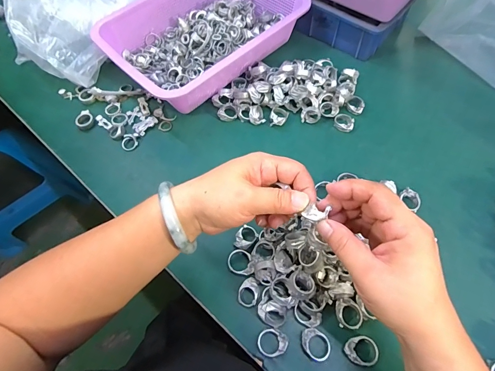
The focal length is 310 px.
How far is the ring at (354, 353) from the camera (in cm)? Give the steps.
Endpoints: (343, 351), (379, 351)
Physical size: about 3.5 cm
Apparent size = 379 - 343 = 36 px
Depth = focal length * physical size / apparent size = 310 * 3.5 / 36 = 30.1 cm
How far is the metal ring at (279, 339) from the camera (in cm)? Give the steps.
Endpoints: (256, 343), (288, 343)
Physical size: about 3.2 cm
Apparent size = 288 - 256 = 32 px
Depth = focal length * physical size / apparent size = 310 * 3.2 / 32 = 31.0 cm
